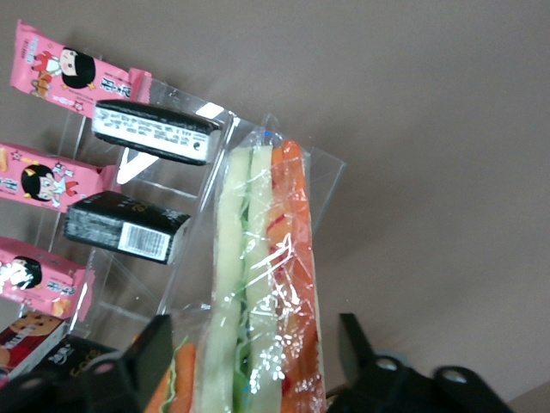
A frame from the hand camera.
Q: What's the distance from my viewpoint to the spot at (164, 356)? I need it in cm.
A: 13.3 cm
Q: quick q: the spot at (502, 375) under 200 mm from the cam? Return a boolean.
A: false
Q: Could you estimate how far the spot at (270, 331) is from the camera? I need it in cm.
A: 14.9 cm
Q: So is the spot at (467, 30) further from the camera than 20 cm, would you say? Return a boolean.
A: true
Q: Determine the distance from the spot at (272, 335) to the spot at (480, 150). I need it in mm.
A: 320 mm
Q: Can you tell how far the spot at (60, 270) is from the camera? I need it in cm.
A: 31.9 cm
